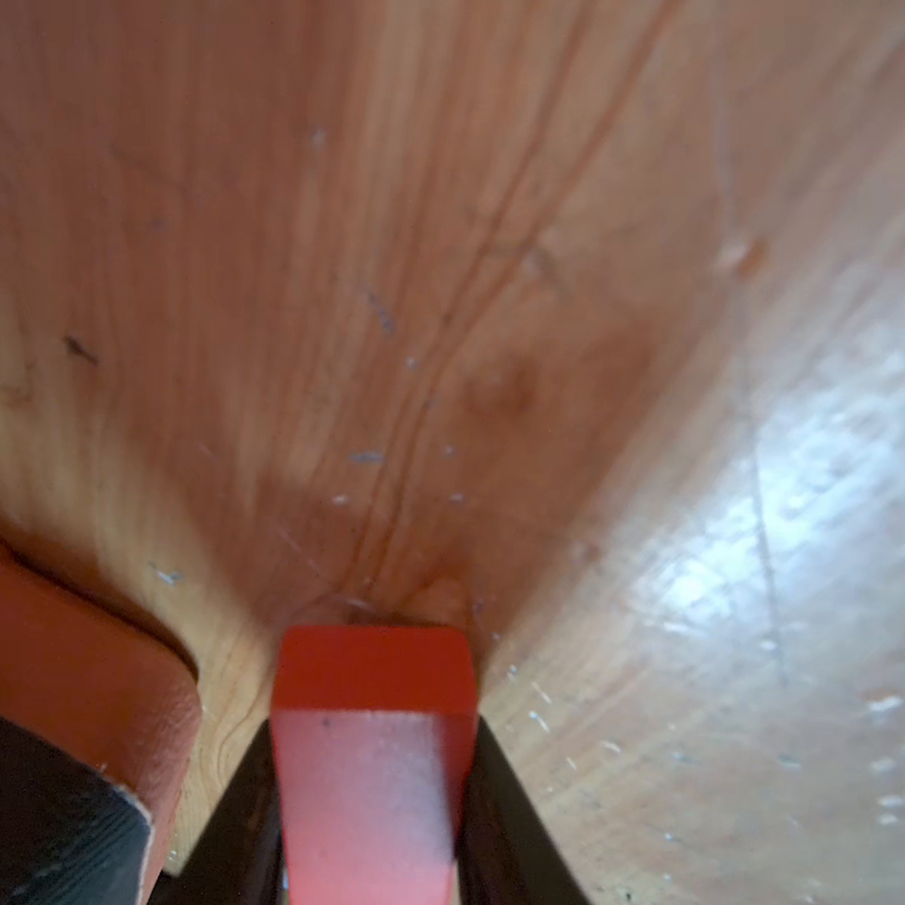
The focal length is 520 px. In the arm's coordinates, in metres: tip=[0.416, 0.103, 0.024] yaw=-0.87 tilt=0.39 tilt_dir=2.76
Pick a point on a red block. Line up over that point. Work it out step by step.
Red block: pixel (372, 688)
Spot straight below the gripper: (379, 745)
Error right in the picture ≈ 0.001 m
Error up in the picture ≈ 0.026 m
Picture right, in the arm's axes = (cos(yaw), sin(yaw)) = (cos(-0.87), sin(-0.87)) = (0.645, -0.764)
Picture up, in the arm's axes = (-sin(yaw), cos(yaw)) = (0.764, 0.645)
Move = error right × picture right + error up × picture up = 0.001 × (0.645, -0.764) + 0.026 × (0.764, 0.645) = (0.021, 0.016) m
Target = tip + move = (0.416, 0.103) + (0.021, 0.016) = (0.437, 0.119) m
Distance to move = √(0.021² + 0.016²) = 0.026 m
Already lined up (within 0.02 m)? 0.026 ≥ 0.02, so no
